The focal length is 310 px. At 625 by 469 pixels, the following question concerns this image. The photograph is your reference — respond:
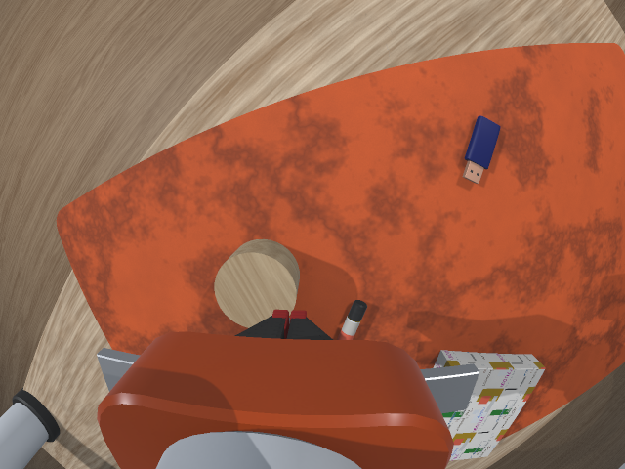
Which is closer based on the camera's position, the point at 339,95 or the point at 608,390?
the point at 339,95

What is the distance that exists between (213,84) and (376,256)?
16.1 cm

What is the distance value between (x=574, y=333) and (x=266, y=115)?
1.133 feet

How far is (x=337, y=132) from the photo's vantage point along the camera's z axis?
18.8cm

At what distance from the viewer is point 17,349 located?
1.122 metres

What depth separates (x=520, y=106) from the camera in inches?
6.99

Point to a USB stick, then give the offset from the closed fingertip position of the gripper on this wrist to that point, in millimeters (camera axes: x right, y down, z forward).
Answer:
(480, 149), offset (123, -99, 35)

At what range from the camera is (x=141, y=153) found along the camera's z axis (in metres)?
0.877

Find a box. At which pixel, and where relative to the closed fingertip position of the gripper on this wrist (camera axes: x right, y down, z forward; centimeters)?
[489, 399], offset (16.1, 9.8, 6.1)

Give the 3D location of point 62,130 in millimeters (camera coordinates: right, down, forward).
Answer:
(-952, -397, 856)

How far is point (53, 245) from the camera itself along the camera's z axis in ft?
3.153

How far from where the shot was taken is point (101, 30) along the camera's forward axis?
76.9 cm

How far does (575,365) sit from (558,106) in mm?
270

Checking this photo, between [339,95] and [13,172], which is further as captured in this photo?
[13,172]

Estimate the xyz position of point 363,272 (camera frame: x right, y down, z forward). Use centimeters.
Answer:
(3.5, 2.6, 20.8)

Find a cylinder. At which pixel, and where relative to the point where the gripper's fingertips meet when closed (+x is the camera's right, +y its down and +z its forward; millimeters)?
(257, 282), offset (-22, -13, 33)

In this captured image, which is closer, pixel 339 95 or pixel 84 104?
pixel 339 95

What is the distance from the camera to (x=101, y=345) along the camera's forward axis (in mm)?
232

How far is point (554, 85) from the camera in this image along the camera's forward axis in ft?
0.561

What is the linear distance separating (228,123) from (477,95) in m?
0.172
